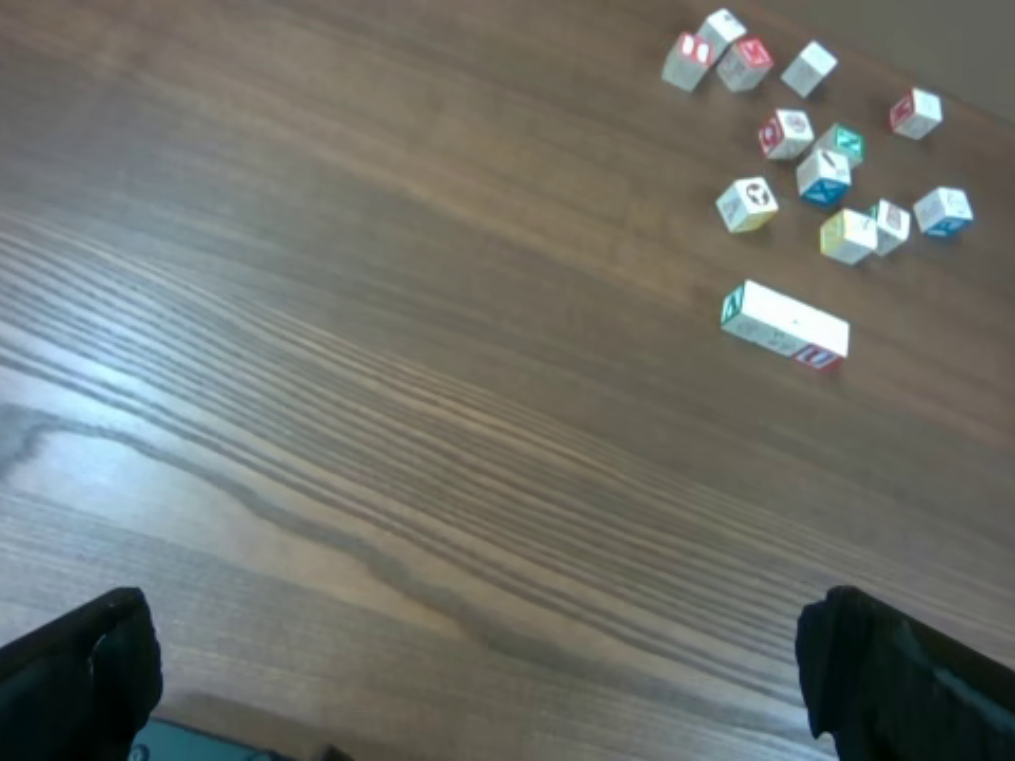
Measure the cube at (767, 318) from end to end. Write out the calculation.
Real size: about 9.7 cm
Edge pixels: (724, 300), (847, 351)
Size in the image = sqrt((847 - 724)^2 + (351 - 300)^2) = 133 px
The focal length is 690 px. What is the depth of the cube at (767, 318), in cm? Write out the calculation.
Distance from the camera = focal length * real size / size in the image = 690 * 9.7 / 133 = 50.3 cm
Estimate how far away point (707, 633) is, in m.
0.431
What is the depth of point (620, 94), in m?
0.580
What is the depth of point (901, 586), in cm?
47.8
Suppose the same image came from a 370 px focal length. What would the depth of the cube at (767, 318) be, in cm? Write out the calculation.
Distance from the camera = focal length * real size / size in the image = 370 * 9.7 / 133 = 27.0 cm
